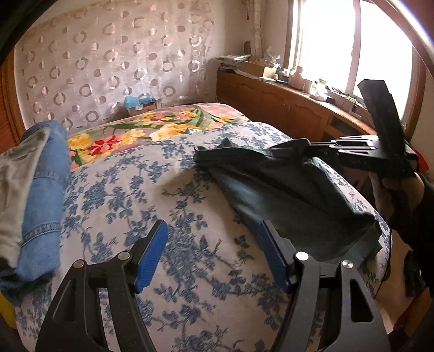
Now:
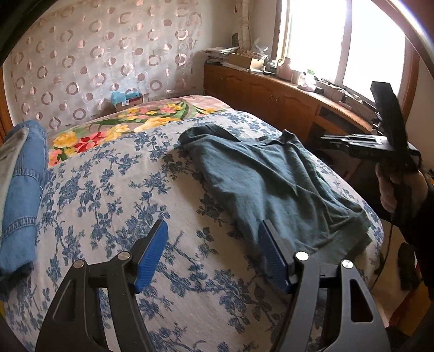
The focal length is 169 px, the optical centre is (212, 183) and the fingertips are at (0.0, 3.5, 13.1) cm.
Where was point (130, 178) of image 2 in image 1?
[163, 186]
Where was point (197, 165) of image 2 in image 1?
[225, 175]
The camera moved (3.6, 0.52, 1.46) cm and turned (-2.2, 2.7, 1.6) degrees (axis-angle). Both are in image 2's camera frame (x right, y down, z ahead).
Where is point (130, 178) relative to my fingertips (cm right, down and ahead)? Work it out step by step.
Match in image 1: (163, 186)
Lens distortion: too large to triangulate
Depth by eye ≈ 23.5 cm
Right of the camera ≈ -12.5 cm
Down from the camera ≈ -0.7 cm
Offset = (right, down, depth) - fingertips = (-12.5, -0.7, 23.5) - (0.0, 3.5, 13.1) = (-12.5, -4.2, 10.4) cm
Would closing now pinch that exact spot? no
